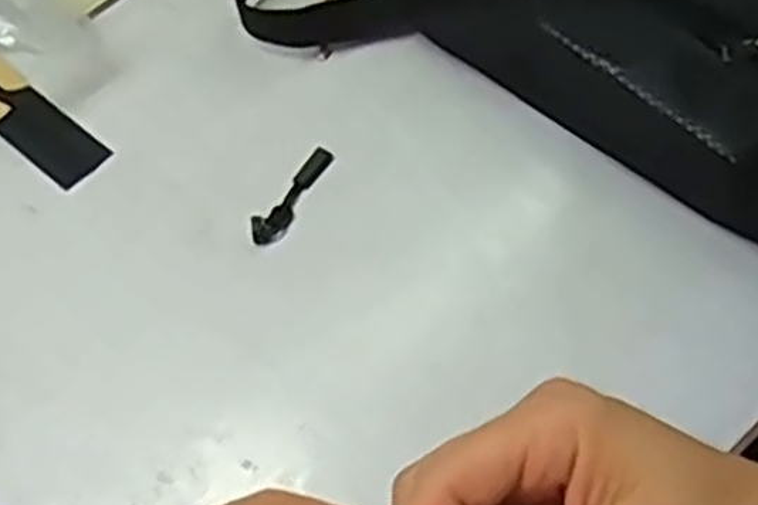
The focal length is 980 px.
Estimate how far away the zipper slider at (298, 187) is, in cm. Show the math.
Edges: (333, 155), (252, 242)
True span ~ 5.9 cm
Apparent span = sqrt((333 - 252)**2 + (242 - 155)**2) = 119 px
Distance from the camera = focal length * true span / apparent span = 980 * 5.9 / 119 = 48.6 cm
